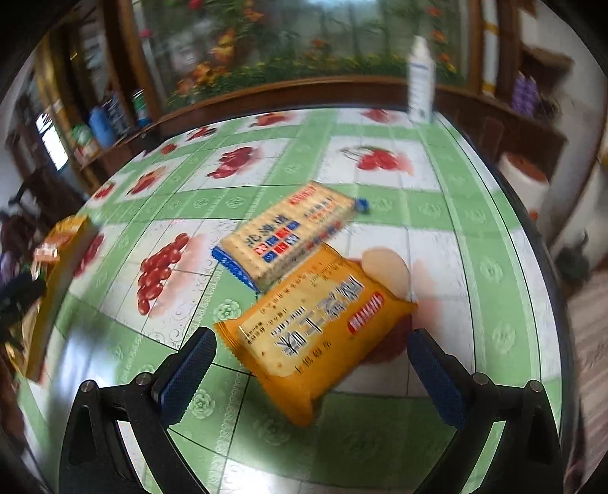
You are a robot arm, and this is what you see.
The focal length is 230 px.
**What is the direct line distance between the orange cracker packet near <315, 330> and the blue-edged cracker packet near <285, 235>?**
It comes to 7.6 centimetres.

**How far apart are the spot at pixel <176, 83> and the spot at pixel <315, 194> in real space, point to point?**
Around 144.5 centimetres, point to point.

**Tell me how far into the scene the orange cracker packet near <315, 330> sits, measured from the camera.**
I'd say 12.2 centimetres.

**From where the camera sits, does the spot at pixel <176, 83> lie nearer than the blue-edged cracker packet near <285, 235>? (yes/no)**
no

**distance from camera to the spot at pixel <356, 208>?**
19.5 centimetres from the camera.

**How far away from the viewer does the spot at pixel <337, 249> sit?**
Estimated at 17.9 centimetres.

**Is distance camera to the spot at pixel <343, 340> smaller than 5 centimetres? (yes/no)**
no

